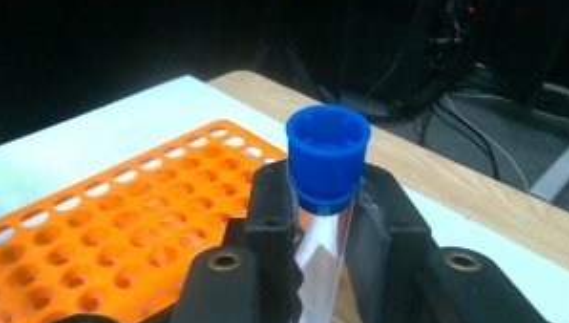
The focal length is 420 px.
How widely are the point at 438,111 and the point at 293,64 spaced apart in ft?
2.211

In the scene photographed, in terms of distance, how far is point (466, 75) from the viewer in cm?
201.1

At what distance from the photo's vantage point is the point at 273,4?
148.1 cm

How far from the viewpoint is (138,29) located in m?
1.233

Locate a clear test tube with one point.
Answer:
[319, 270]

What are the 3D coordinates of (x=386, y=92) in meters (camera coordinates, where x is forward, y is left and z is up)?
(1.636, -0.398, 0.267)

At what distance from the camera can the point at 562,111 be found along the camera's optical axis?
69.97 inches

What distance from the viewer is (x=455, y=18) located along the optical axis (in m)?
1.808

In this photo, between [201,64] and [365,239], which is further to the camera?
[201,64]

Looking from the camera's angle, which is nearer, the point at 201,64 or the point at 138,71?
the point at 138,71

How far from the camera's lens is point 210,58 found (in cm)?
150.1

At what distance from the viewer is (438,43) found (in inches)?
65.83

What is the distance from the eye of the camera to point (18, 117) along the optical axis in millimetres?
1037

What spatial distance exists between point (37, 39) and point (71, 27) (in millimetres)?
94

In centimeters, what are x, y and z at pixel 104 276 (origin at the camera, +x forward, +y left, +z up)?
(23.8, 10.6, -6.7)

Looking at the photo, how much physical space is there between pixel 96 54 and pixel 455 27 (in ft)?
4.586

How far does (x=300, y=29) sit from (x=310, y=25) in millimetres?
50

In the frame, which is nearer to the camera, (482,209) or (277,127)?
(482,209)
